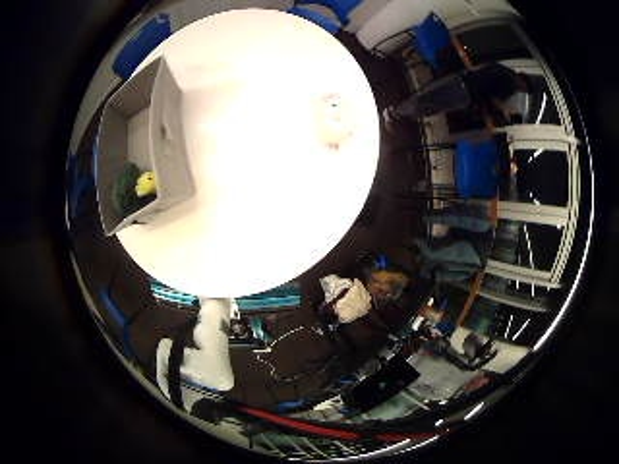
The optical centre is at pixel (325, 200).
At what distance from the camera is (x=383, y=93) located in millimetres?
1505

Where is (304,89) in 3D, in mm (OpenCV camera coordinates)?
(-71, -325, 371)

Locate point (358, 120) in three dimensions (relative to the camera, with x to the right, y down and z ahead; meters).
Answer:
(0.106, -0.262, 0.457)

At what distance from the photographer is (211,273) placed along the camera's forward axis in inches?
11.31

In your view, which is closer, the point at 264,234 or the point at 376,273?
the point at 264,234

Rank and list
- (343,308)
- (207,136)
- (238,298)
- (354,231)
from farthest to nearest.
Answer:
(354,231) > (343,308) > (238,298) > (207,136)

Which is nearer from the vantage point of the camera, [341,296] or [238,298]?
[238,298]

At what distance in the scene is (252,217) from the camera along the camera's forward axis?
33.7 centimetres

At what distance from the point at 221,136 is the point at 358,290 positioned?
1.297 metres

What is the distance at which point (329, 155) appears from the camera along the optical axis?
419 mm

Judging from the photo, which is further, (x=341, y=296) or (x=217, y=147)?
(x=341, y=296)

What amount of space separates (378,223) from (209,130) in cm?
154.9

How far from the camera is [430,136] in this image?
194.9 centimetres

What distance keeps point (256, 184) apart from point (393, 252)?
1816 millimetres

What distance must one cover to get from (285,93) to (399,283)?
1400 mm

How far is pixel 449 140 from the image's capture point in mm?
1733

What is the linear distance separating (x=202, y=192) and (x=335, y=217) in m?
0.375

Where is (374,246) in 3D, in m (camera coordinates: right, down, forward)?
(0.505, 0.544, 1.489)

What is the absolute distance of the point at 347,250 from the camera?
1326 mm

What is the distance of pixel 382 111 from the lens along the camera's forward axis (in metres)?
1.486

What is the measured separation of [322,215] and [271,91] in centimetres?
38.8

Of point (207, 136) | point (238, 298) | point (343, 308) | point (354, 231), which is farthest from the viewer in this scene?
point (354, 231)

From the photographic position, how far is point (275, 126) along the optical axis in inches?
13.69
